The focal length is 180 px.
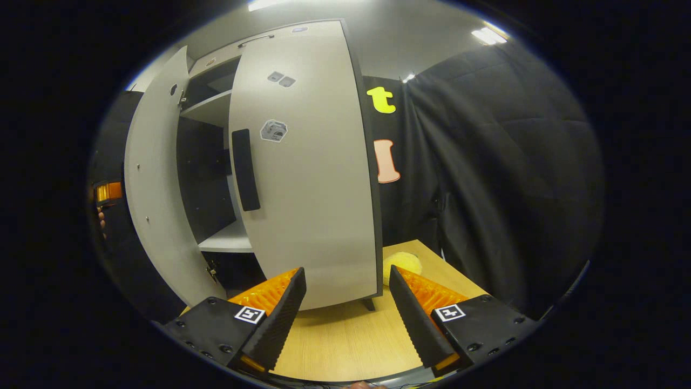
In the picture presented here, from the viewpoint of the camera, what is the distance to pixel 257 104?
0.757 ft

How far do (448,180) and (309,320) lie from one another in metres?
1.07

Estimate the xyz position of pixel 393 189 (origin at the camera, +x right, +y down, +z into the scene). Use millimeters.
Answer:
(307, -64, 1085)

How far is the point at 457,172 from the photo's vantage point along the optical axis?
2.755 feet

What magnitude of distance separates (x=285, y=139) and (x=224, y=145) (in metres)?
0.52

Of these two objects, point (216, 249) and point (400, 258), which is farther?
point (400, 258)

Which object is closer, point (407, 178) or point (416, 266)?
point (416, 266)

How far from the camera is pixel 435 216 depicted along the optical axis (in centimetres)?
103.1

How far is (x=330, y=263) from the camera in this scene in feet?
1.11

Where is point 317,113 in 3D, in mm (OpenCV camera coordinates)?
(-51, -174, 273)

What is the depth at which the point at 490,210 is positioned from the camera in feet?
2.12

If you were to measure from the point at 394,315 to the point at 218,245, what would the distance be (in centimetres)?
55.8

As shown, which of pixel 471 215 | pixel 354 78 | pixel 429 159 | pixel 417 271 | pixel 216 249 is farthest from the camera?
pixel 429 159

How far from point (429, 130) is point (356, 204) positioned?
1.00 meters

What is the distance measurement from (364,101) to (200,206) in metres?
0.55

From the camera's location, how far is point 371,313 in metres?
0.43

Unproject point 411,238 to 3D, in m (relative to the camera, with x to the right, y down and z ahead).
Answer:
(0.454, 0.316, 1.120)

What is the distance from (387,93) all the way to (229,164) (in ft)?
3.87

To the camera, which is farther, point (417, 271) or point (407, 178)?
point (407, 178)

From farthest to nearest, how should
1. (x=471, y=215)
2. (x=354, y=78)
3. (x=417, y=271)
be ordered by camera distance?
(x=471, y=215) > (x=417, y=271) > (x=354, y=78)

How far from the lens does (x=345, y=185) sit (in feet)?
1.04

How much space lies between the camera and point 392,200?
108.5 centimetres

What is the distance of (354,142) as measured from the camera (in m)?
0.30
